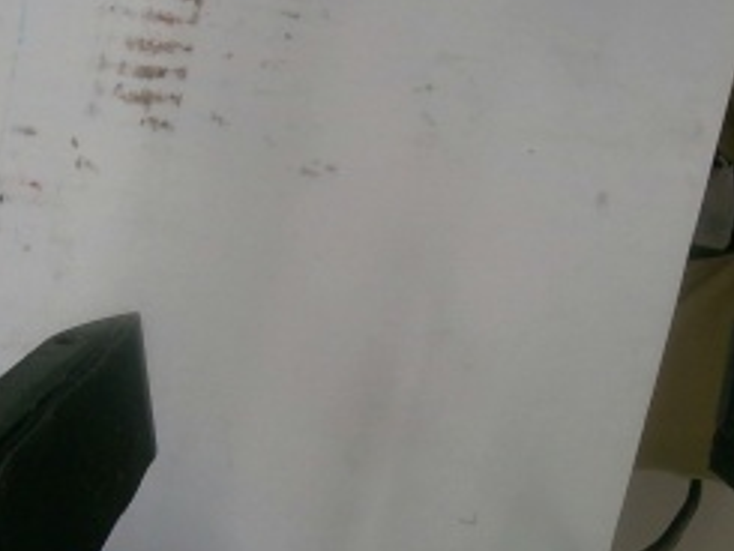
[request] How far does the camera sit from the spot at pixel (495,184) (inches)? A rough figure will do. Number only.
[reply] 11
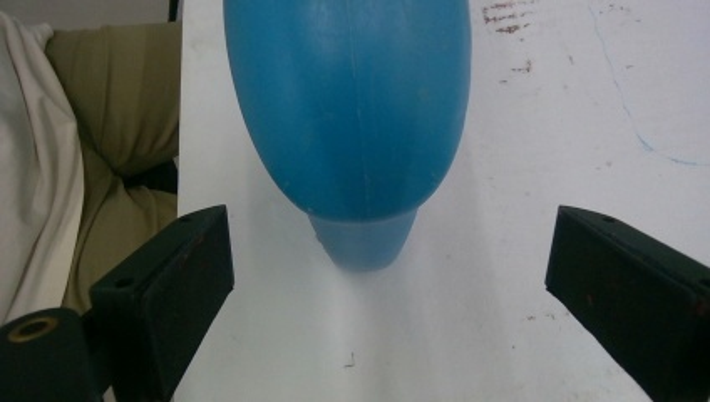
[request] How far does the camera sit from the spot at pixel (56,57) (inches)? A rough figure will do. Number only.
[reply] 15
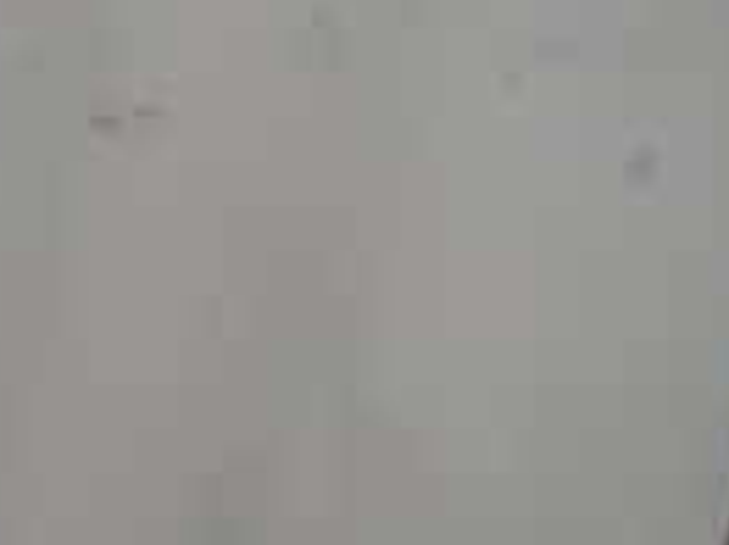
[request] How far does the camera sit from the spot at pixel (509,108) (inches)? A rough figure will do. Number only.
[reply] 12
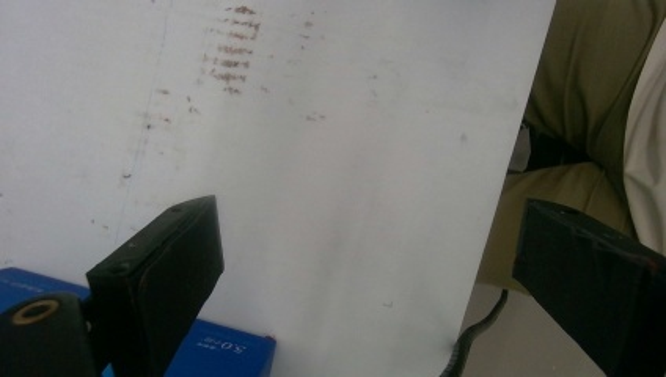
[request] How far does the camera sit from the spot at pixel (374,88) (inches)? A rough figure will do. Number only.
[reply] 11
